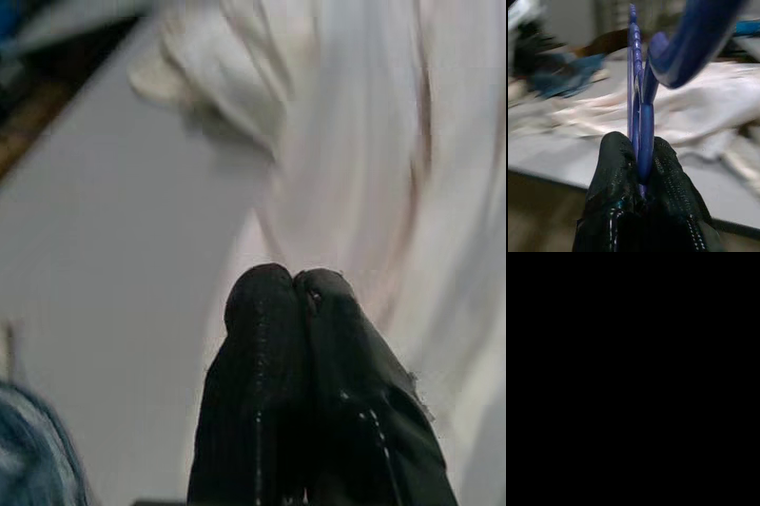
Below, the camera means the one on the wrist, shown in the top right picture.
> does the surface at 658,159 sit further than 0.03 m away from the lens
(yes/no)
Yes.
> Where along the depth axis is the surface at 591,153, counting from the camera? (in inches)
Maybe 12.4 in.
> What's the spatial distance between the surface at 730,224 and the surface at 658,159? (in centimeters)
Around 18.1 cm.
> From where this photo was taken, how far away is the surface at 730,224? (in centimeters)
21.1 cm from the camera.
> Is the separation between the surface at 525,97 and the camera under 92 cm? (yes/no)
Yes.
